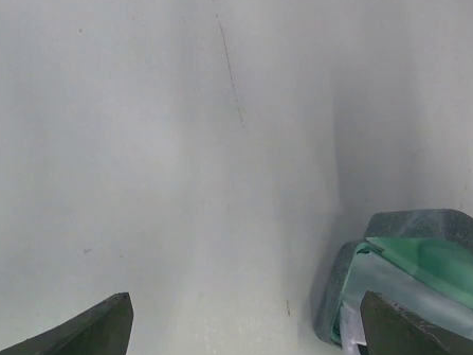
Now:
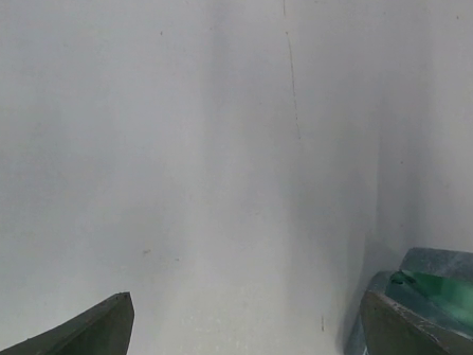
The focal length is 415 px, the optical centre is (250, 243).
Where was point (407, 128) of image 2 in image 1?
[359, 96]
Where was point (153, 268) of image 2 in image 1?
[96, 267]
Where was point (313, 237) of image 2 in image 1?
[268, 219]
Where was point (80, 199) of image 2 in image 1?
[9, 205]
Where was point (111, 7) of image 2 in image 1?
[20, 10]
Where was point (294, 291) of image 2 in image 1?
[253, 276]
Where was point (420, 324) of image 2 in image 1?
on the gripper
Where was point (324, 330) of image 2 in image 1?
[292, 312]
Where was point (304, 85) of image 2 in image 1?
[238, 65]
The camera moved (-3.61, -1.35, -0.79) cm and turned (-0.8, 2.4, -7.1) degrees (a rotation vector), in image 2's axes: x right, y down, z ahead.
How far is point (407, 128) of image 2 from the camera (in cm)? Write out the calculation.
Same point in image 1: (359, 96)
Lens distortion: small
Corrected for the turn = (359, 96) rotated by (0.8, -2.4, 7.1) degrees = (359, 105)
Parallax in x = 359 - 407 = -48 px
Pixels from centre = 359 - 250 = 109 px
Depth = (focal length * move right - pixels from centre * move ahead) / parallax = (415 * (-3.61) - 109 * (-0.79)) / (-48) = (-1498.15 - (-86.11)) / (-48) = -1412.04 / (-48) = 29.4 cm
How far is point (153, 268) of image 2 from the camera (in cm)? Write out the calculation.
Same point in image 1: (96, 267)
Lens distortion: small
Corrected for the turn = (96, 267) rotated by (0.8, -2.4, 7.1) degrees = (75, 241)
Parallax in x = 75 - 153 = -78 px
Pixels from centre = 75 - 250 = -175 px
Depth = (focal length * move right - pixels from centre * move ahead) / parallax = (415 * (-3.61) - (-175) * (-0.79)) / (-78) = (-1498.15 - 138.25) / (-78) = -1636.4 / (-78) = 21.0 cm
